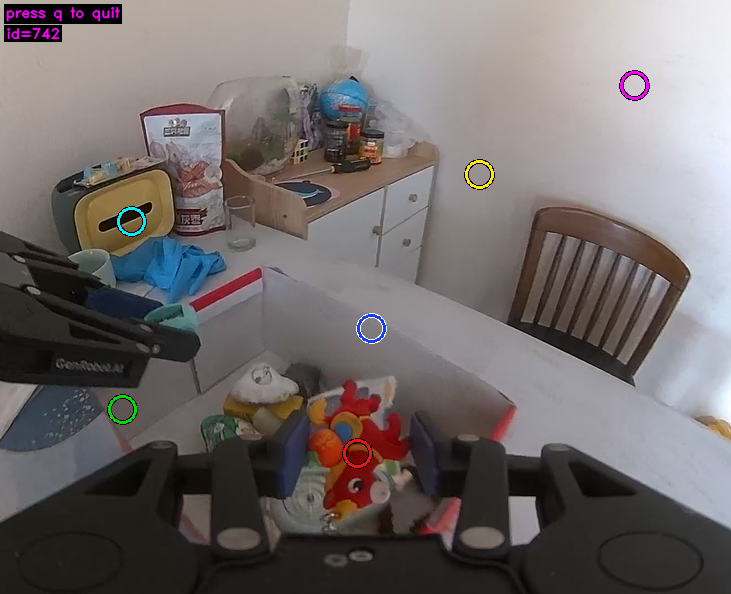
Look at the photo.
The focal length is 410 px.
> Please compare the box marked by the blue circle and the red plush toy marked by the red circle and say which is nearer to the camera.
The red plush toy
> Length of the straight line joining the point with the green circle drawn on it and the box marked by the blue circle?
24.3 cm
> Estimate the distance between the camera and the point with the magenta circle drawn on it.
76.2 cm
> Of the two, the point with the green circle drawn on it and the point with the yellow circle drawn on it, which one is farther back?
The point with the yellow circle drawn on it
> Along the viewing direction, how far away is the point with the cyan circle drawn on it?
57.7 cm
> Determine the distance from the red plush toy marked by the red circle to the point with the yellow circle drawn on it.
111.0 cm
